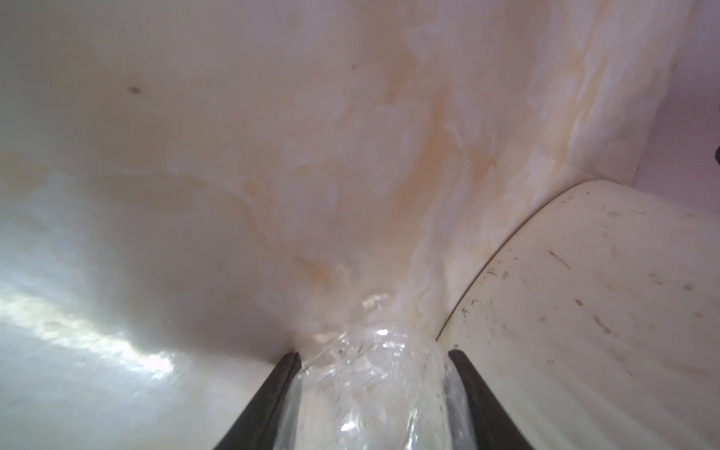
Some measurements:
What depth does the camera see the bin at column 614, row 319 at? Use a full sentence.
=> The distance from the camera to the bin at column 614, row 319 is 110 mm.
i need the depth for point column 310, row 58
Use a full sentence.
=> Seen from the camera, point column 310, row 58 lies at a depth of 60 mm.
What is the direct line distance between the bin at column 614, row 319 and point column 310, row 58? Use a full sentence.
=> The distance separating the bin at column 614, row 319 and point column 310, row 58 is roughly 141 mm.
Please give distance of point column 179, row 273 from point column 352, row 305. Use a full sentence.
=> The straight-line distance between point column 179, row 273 and point column 352, row 305 is 58 mm.
